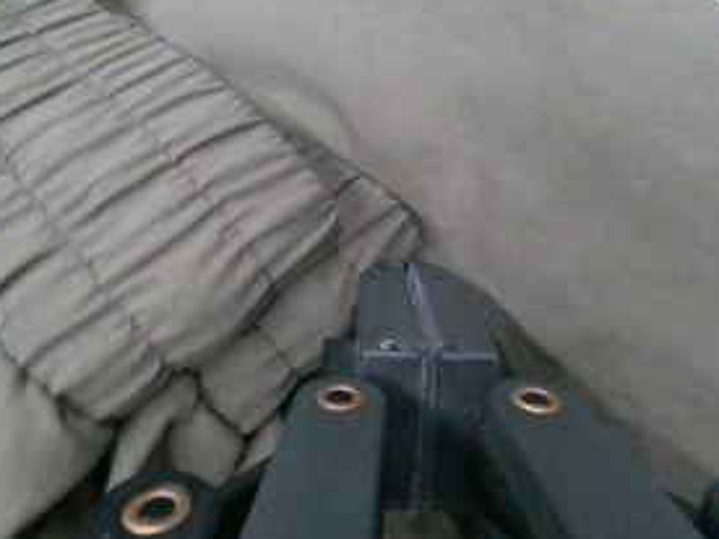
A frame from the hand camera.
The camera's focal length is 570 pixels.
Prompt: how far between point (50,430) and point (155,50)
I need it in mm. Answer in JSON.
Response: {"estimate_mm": 86}

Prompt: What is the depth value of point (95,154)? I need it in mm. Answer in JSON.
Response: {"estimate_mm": 101}

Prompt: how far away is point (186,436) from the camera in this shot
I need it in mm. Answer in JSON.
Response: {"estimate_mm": 96}

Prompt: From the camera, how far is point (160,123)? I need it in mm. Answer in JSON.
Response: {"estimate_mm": 110}

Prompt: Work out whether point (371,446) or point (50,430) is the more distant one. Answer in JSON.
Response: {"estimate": "point (50,430)"}

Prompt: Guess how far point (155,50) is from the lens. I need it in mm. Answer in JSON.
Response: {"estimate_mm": 128}

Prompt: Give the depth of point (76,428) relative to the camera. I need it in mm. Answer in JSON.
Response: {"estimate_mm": 89}

